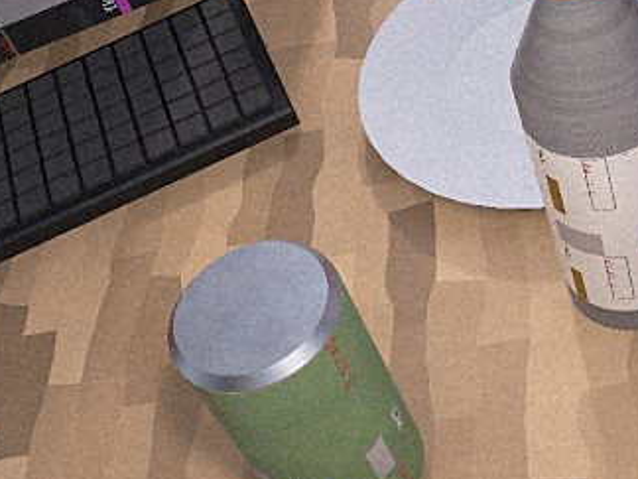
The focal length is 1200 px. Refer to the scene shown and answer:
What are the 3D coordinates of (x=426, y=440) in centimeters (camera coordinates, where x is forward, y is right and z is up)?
(51.3, 4.6, -8.6)

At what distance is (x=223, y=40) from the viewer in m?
0.708

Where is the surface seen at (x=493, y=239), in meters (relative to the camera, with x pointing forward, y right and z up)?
(0.571, 0.083, 0.000)

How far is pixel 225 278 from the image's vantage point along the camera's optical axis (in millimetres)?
440

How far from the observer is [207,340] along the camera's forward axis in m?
0.425

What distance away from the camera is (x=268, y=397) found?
41.3 cm

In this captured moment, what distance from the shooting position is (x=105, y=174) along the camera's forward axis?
2.183 feet

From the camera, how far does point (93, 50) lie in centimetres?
74.8

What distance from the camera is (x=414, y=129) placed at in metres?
0.619

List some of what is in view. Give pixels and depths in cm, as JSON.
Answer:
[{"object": "can", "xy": [298, 385], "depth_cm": 41.3}, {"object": "keyboard", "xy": [26, 168], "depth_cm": 69.2}]

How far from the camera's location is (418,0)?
677mm
